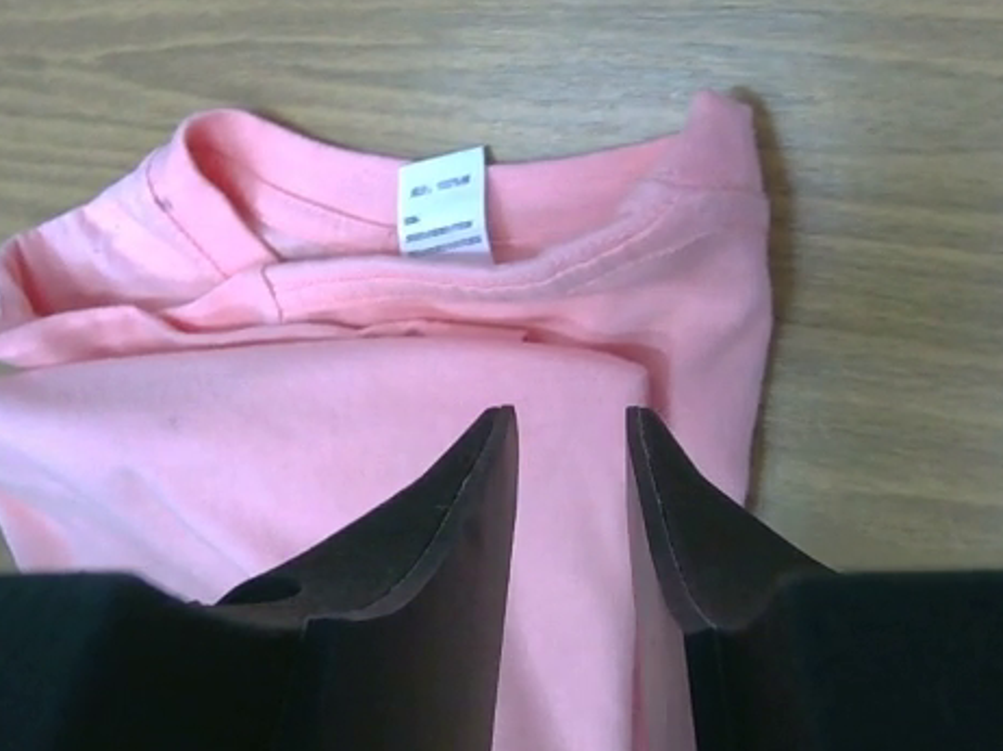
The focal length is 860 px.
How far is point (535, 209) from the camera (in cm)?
20.4
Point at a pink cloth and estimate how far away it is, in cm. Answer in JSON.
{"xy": [233, 385], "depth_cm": 23.2}
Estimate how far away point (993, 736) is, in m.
0.030
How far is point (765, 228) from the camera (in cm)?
17.9
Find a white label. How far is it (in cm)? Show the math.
Position in the image: (446, 187)
Opposite edges: (439, 157), (445, 252)
Apparent size = sqrt((445 - 439)^2 + (252 - 157)^2) = 95 px
True size ≈ 2.4 cm
Distance from the camera = focal length * true size / apparent size = 860 * 2.4 / 95 = 21.7 cm
